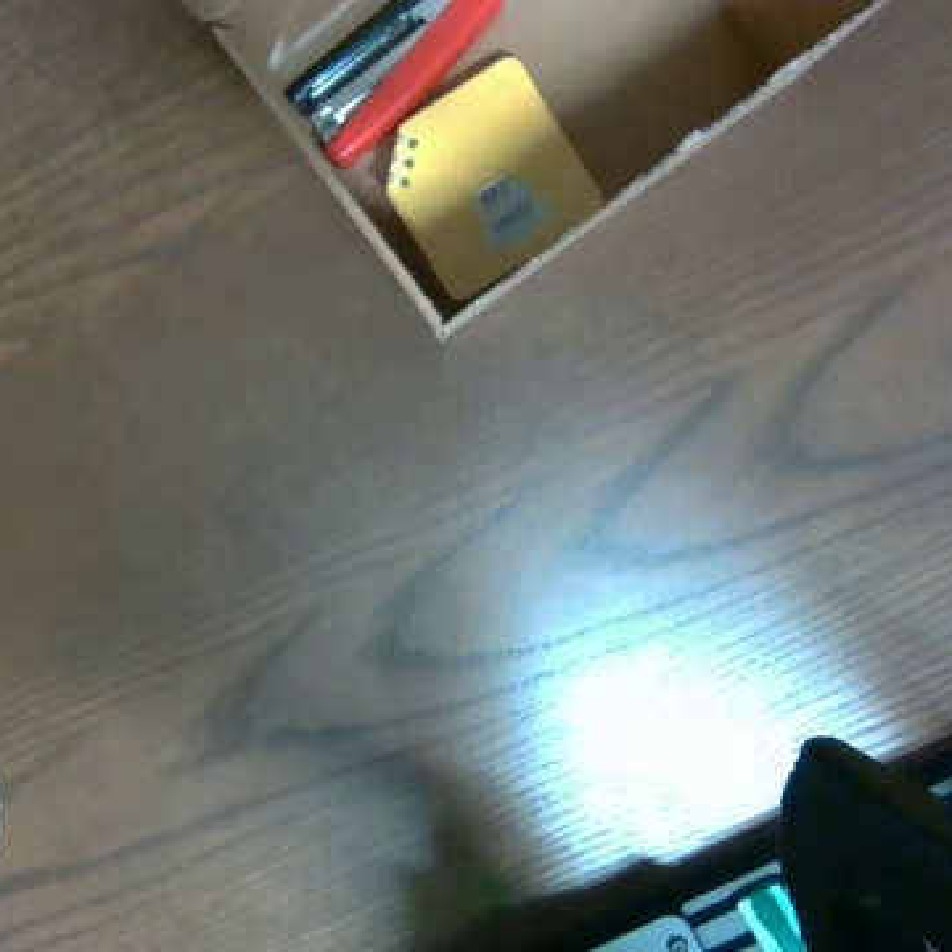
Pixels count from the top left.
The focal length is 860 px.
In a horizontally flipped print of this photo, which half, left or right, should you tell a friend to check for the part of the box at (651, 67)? left
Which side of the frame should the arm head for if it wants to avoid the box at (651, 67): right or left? left
